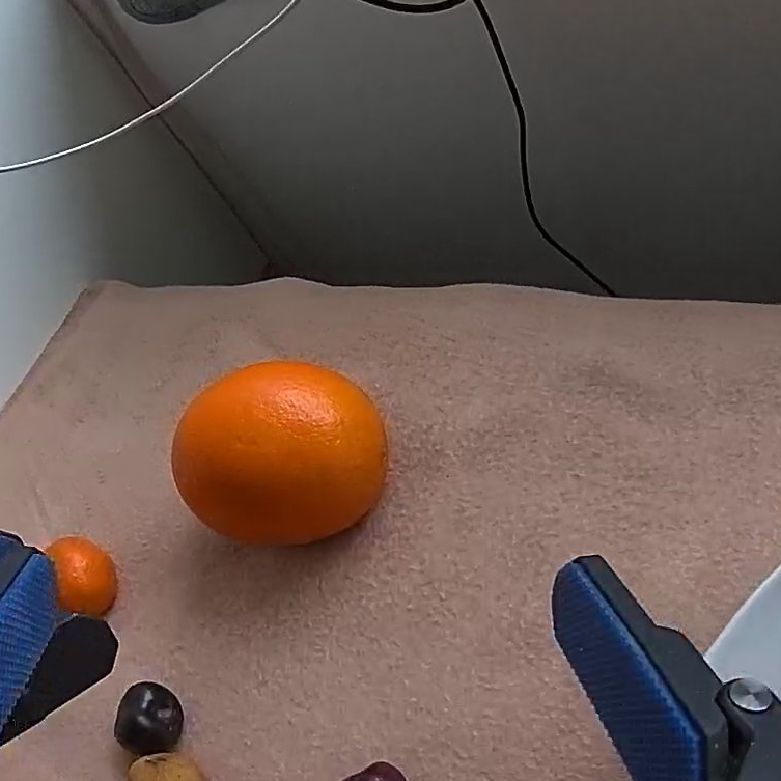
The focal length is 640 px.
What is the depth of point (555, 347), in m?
0.22
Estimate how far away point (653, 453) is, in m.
0.18
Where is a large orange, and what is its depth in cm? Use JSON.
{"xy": [282, 448], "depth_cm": 19.3}
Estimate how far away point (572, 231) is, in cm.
35.7
